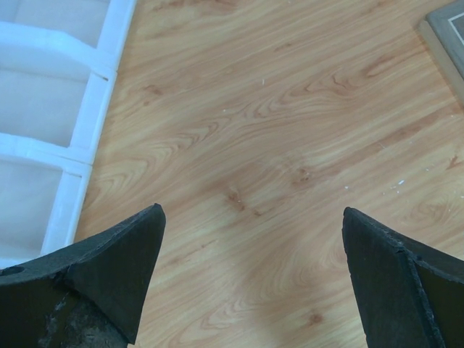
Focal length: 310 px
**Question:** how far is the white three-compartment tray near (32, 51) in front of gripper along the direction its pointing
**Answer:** About 253 millimeters

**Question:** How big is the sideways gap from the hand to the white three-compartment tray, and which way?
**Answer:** Left by 253 millimeters

